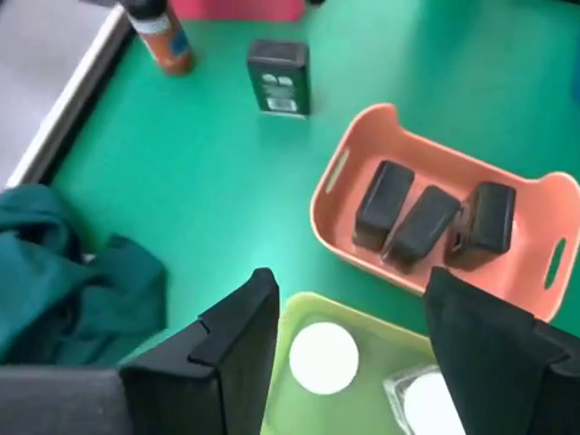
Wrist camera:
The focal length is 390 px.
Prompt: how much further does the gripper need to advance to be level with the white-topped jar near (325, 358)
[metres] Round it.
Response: 0.12 m

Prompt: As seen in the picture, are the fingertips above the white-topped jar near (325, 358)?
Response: yes

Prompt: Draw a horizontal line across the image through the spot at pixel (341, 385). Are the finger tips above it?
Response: yes

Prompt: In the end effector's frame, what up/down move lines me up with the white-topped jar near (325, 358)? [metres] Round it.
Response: 0.12 m down

